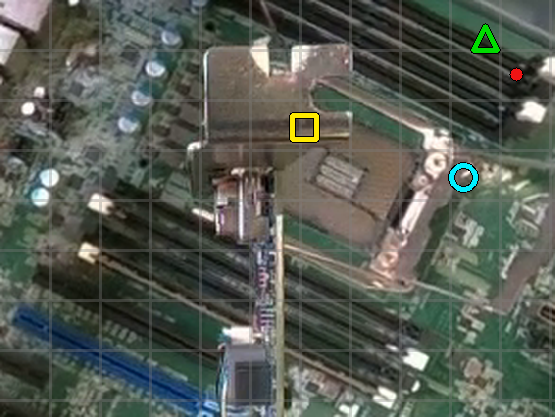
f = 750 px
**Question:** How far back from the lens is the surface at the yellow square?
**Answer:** Along the camera's viewing axis, the surface at the yellow square is 5.4 in out.

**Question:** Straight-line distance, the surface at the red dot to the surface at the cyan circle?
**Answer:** The direct distance between the surface at the red dot and the surface at the cyan circle works out to 1.9 in.

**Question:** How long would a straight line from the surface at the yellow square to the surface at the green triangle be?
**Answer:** From the surface at the yellow square to the surface at the green triangle it is 9.1 in.

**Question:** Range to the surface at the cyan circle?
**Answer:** From the viewpoint of this photo, the surface at the cyan circle is 13.4 in away.

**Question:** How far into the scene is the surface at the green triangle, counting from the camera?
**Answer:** The distance from the camera to the surface at the green triangle is 13.5 in.

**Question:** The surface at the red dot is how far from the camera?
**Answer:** In this image, the depth of the surface at the red dot is roughly 13.5 in.

